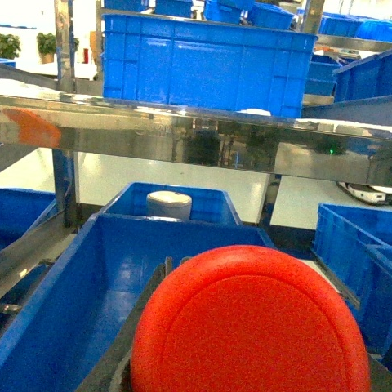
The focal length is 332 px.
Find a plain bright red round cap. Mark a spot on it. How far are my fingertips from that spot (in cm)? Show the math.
Where the fingertips would meet: pixel (215, 278), depth ≈ 10.0 cm
Plain bright red round cap: pixel (253, 327), depth ≈ 6.0 cm
Forward = object depth - fingertip depth = 6.0 - 10.0 = -4.0 cm
Right of the fingertips ≈ 0.4 cm
Down from the fingertips ≈ 0.0 cm
Straight-line distance = √(forward² + right² + down²) = √((-4.0)² + 0.4² + 0.0²) = 4.0 cm
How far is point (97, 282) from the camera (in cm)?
65.1
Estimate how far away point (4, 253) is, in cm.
74.1
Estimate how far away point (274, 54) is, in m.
0.63
